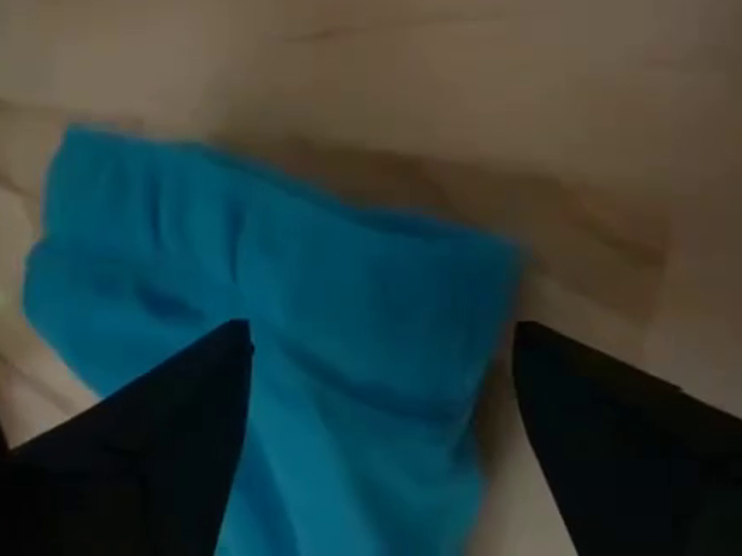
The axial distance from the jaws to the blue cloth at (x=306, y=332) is 2.8cm.
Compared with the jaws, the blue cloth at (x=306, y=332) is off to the left.
